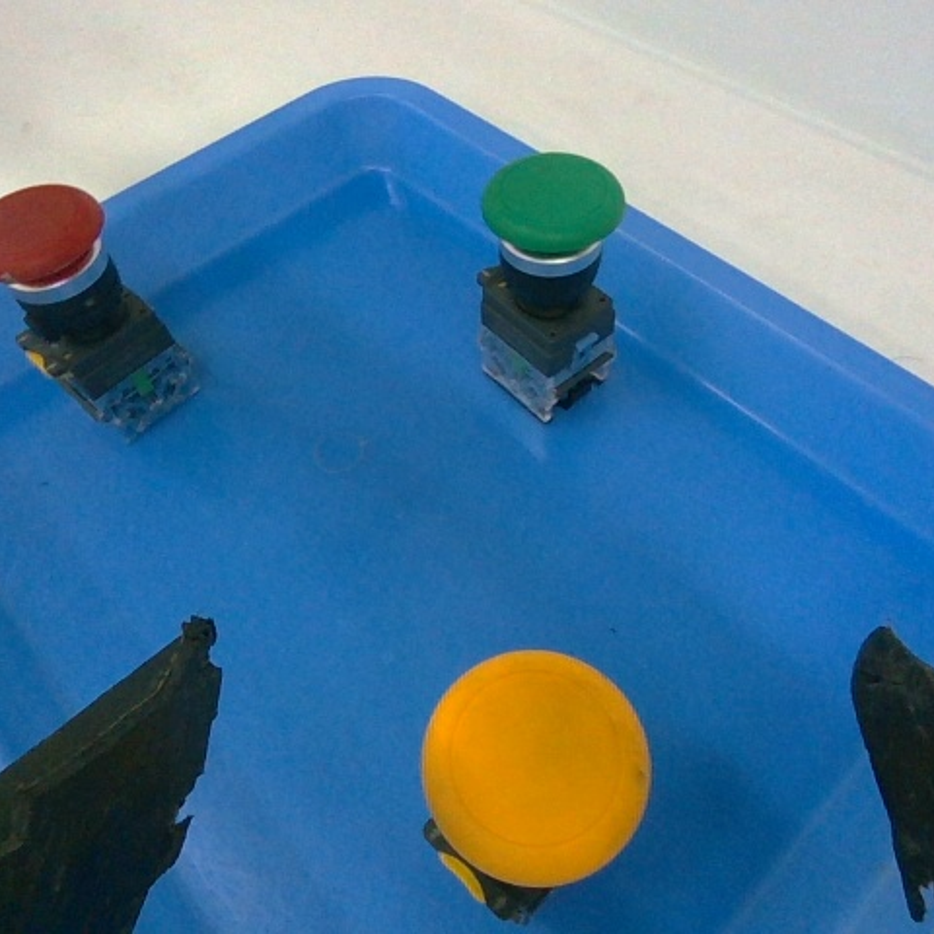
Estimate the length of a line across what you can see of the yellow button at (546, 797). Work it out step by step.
Physical size ~ 3.7 cm
Edge pixels: (466, 674), (596, 873)
Apparent size = sqrt((596 - 466)**2 + (873 - 674)**2) = 238 px
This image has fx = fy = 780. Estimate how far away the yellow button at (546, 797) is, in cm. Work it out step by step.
Distance from the camera = focal length * physical size / apparent size = 780 * 3.7 / 238 = 12.1 cm
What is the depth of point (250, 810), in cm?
19.5
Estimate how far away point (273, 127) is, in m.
0.307
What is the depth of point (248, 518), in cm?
24.2
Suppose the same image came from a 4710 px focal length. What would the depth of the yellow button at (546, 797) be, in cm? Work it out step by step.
Distance from the camera = focal length * physical size / apparent size = 4710 * 3.7 / 238 = 73.2 cm
